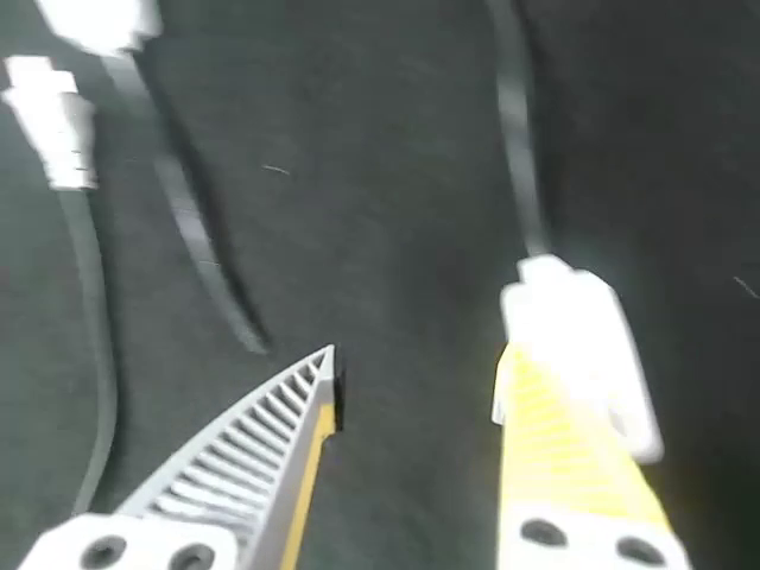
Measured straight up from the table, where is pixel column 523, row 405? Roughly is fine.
7 centimetres
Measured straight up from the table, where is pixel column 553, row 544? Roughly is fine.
10 centimetres
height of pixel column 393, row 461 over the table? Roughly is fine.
0 centimetres
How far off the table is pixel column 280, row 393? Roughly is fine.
8 centimetres
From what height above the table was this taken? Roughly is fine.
19 centimetres
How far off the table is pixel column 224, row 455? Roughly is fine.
10 centimetres
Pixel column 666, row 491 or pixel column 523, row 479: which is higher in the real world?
pixel column 523, row 479
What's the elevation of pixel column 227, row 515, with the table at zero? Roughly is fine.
11 centimetres
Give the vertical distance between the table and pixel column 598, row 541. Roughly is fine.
11 centimetres
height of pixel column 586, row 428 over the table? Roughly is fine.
8 centimetres
